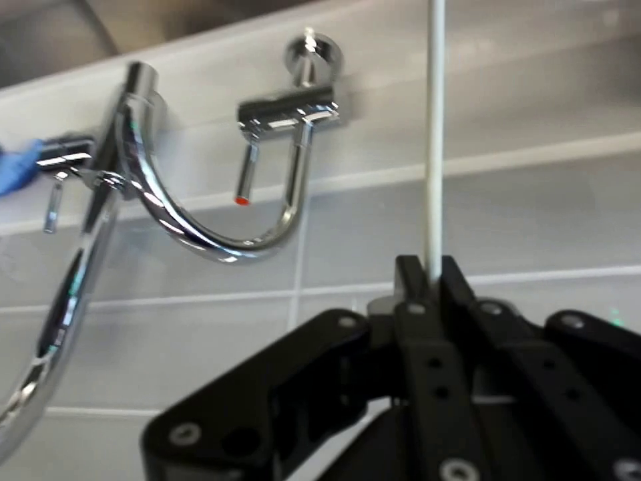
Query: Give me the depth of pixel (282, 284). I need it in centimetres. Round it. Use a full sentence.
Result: Seen from the camera, pixel (282, 284) lies at a depth of 44 centimetres.
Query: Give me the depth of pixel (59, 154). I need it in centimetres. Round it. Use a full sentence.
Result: Seen from the camera, pixel (59, 154) lies at a depth of 52 centimetres.
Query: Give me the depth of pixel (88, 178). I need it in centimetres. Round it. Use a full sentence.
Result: Seen from the camera, pixel (88, 178) lies at a depth of 48 centimetres.
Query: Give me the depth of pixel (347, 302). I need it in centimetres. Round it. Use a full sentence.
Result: Seen from the camera, pixel (347, 302) lies at a depth of 41 centimetres.
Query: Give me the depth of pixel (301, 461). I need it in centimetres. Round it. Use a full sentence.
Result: Seen from the camera, pixel (301, 461) lies at a depth of 11 centimetres.
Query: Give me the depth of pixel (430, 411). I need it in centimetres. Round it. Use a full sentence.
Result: Seen from the camera, pixel (430, 411) lies at a depth of 8 centimetres.
